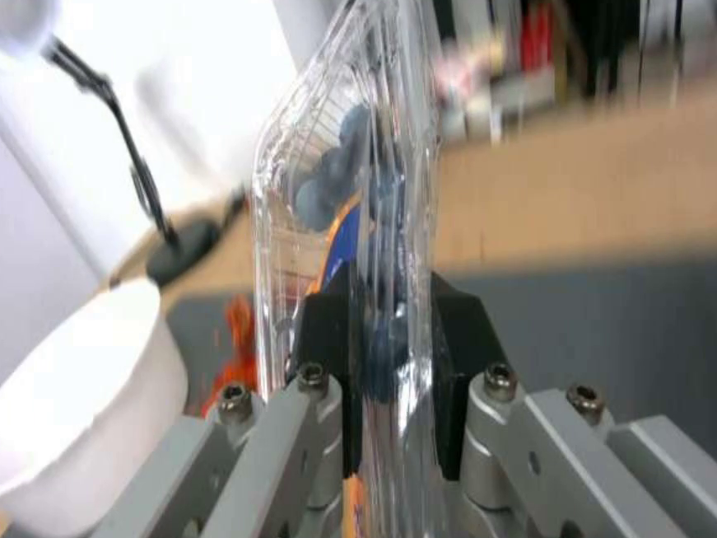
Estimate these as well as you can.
> Depth reading at the surface at (204, 39)? Answer in a sentence.
The z-distance from the camera to the surface at (204, 39) is 68.3 cm.
> depth from camera for the surface at (182, 348)
Answer in a sentence.
From the lens, the surface at (182, 348) is about 56.2 cm away.
> camera to the surface at (103, 183) distance pls
Tell me briefly.
The surface at (103, 183) sits 98.2 cm from the camera.
> Depth reading at the surface at (36, 7)? Answer in a sentence.
The image puts the surface at (36, 7) at a depth of 44.4 cm.
> depth of the surface at (198, 122)
Tell me briefly.
The depth of the surface at (198, 122) is 77.9 cm.
> What distance is the surface at (12, 427) from the camera at? Answer in a sentence.
The surface at (12, 427) lies at roughly 45.1 cm from the camera.
> How far does the camera sit from the surface at (692, 100)? Answer in a sentence.
From the lens, the surface at (692, 100) is about 49.8 cm away.
